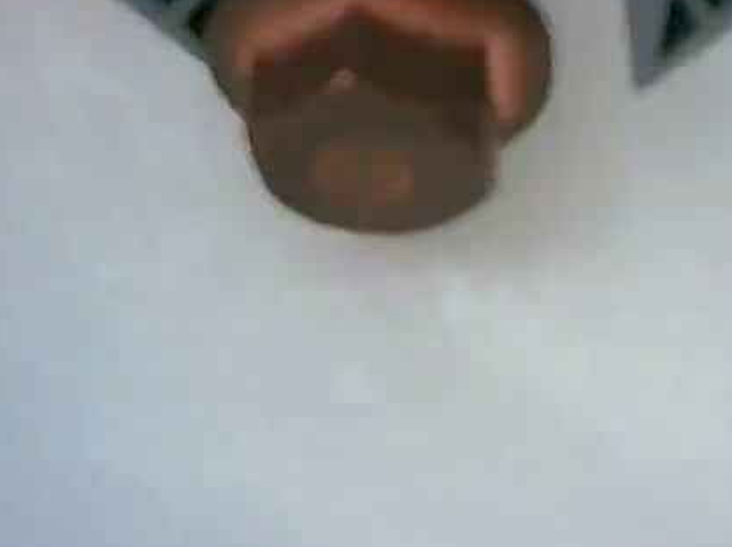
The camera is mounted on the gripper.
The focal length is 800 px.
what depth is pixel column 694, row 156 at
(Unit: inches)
4.3 in.
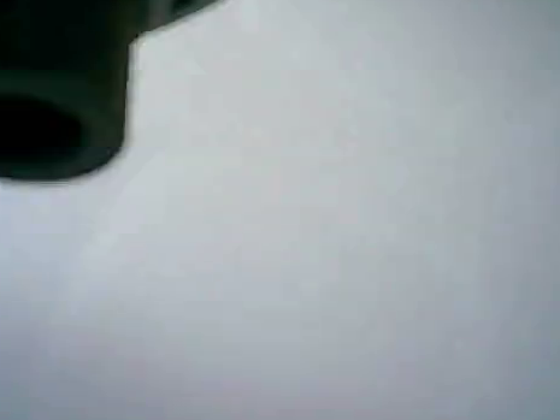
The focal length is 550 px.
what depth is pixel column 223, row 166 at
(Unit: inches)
7.4 in.
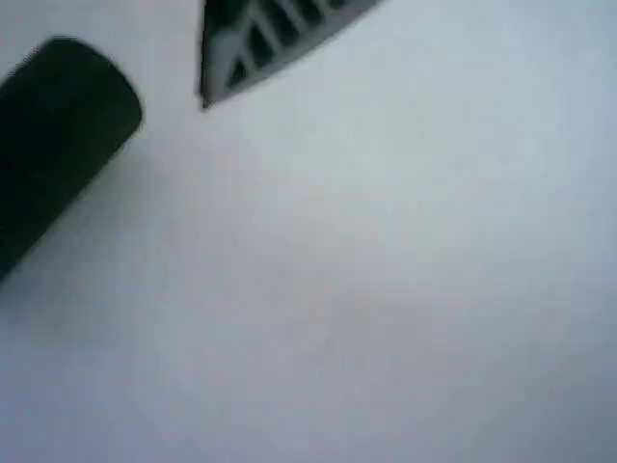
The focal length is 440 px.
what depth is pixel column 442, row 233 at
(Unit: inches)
7.0 in.
